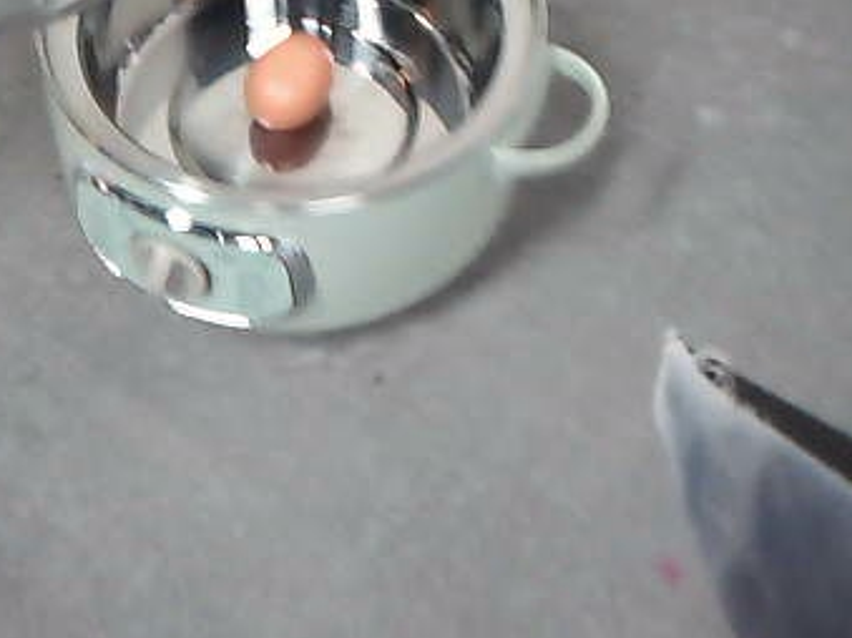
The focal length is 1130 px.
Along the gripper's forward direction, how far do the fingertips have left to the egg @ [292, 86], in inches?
17.0 inches
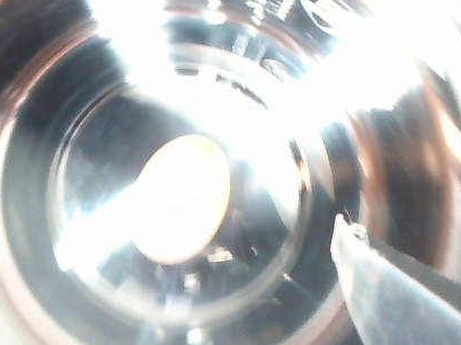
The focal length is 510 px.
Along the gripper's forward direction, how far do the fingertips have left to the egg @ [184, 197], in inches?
5.2 inches
